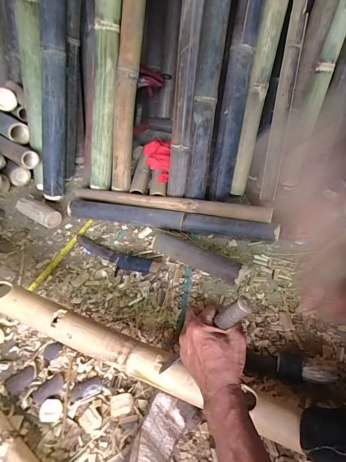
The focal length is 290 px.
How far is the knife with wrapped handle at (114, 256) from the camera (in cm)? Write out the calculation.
Opposite edges: (78, 242), (159, 271)
Actual size ≈ 24.2 cm
Apparent size = √((159 - 78)² + (271 - 242)²) = 86 px
Distance = focal length × actual size / apparent size = 290 × 24.2 / 86 = 81.6 cm
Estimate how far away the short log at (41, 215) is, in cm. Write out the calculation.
Opposite edges: (18, 200), (60, 224)
Actual size ≈ 15.6 cm
Apparent size = √((60 - 18)² + (224 - 200)²) = 48 px
Distance = focal length × actual size / apparent size = 290 × 15.6 / 48 = 94.2 cm
